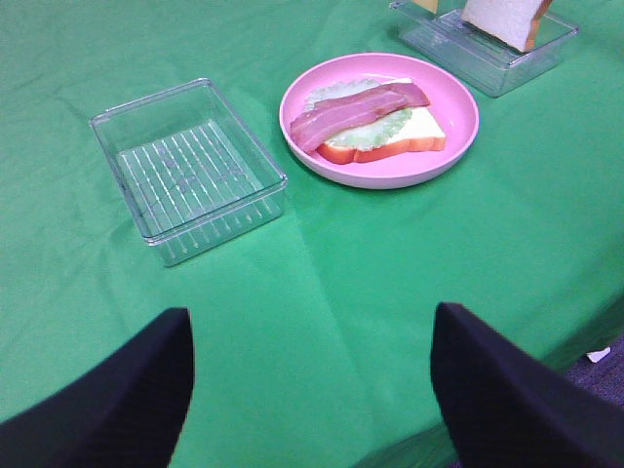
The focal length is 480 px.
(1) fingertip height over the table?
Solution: The tips are 24.2 cm up.
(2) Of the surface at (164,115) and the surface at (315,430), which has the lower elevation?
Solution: The surface at (315,430) is lower.
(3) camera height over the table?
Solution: The camera is at 35.4 cm.
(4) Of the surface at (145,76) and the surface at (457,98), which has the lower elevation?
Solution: It's the surface at (145,76).
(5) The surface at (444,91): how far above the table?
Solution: Its height is 2.1 cm.
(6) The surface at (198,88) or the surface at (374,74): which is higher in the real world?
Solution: It's the surface at (198,88).
